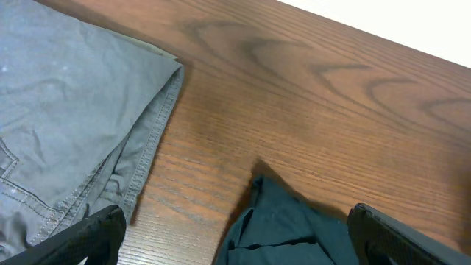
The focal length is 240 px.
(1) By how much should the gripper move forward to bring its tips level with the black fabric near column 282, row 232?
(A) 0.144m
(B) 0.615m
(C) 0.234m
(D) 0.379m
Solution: (A)
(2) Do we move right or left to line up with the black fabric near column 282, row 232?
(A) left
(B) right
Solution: (B)
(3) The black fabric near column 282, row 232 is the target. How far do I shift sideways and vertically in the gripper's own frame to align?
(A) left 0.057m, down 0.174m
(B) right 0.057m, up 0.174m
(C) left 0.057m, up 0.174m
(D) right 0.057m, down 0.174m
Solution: (D)
